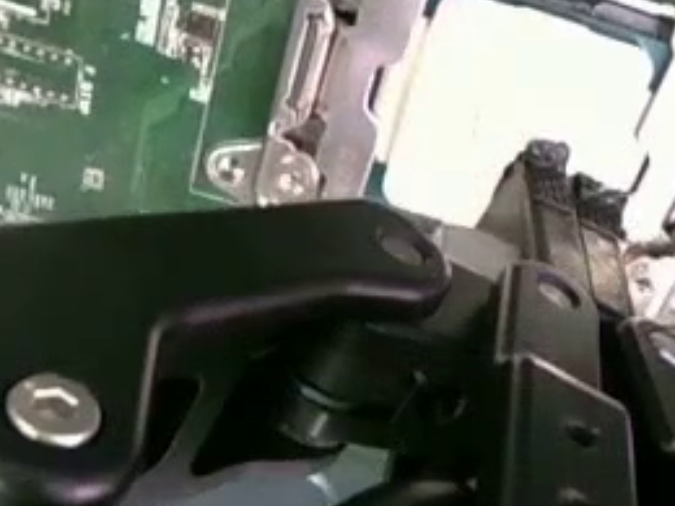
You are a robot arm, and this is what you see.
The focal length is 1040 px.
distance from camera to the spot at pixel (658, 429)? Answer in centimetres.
10.2 cm
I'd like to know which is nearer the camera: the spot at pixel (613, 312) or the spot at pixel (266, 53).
The spot at pixel (613, 312)
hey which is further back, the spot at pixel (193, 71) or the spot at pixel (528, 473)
The spot at pixel (193, 71)
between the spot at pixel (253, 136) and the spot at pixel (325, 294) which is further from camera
The spot at pixel (253, 136)
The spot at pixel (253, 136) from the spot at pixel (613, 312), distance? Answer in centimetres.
9.3 cm
